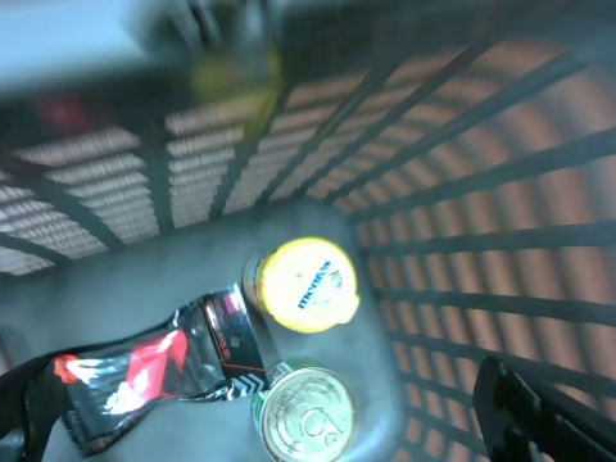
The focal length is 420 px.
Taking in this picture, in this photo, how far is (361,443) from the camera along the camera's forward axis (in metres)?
0.341

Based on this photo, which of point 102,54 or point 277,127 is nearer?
point 102,54

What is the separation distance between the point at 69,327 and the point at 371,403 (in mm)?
242

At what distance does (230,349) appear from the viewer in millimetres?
301

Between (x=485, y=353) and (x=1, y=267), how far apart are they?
28.5cm

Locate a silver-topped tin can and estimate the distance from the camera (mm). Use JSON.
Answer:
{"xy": [304, 413], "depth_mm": 310}

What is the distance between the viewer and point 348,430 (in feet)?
1.045

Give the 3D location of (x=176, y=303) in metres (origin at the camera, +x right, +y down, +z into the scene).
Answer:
(-0.098, 0.054, 0.303)

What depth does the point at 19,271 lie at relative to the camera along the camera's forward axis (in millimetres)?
248

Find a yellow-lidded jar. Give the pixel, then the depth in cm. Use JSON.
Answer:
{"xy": [303, 285], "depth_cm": 24.1}

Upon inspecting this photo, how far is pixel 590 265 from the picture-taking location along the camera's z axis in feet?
0.579

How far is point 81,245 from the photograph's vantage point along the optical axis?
0.775 feet

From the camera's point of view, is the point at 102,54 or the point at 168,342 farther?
the point at 168,342

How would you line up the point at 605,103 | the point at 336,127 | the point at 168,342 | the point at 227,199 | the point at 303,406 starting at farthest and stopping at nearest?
the point at 303,406
the point at 168,342
the point at 227,199
the point at 336,127
the point at 605,103

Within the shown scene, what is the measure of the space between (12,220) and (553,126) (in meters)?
0.209

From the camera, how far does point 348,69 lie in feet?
0.414

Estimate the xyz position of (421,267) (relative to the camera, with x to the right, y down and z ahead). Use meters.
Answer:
(0.074, 0.024, 0.283)

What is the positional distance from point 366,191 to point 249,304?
122mm

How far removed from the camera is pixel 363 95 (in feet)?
0.512
